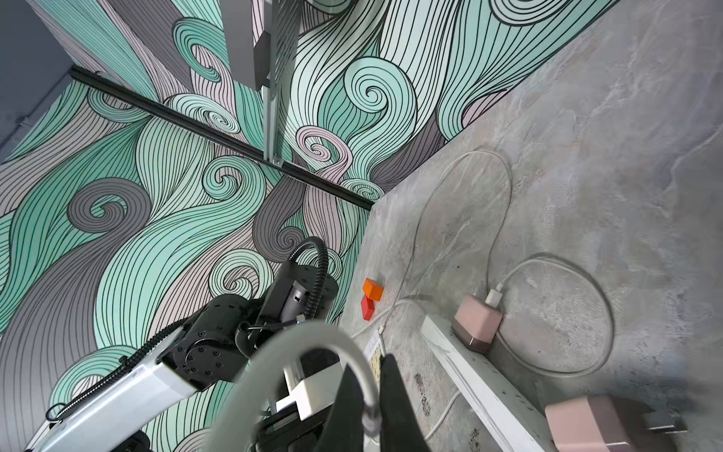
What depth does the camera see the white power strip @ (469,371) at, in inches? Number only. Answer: 9.2
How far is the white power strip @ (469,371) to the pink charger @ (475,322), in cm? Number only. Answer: 4.8
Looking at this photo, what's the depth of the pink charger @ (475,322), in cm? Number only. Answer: 26.7
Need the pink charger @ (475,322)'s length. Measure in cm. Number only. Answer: 6.5
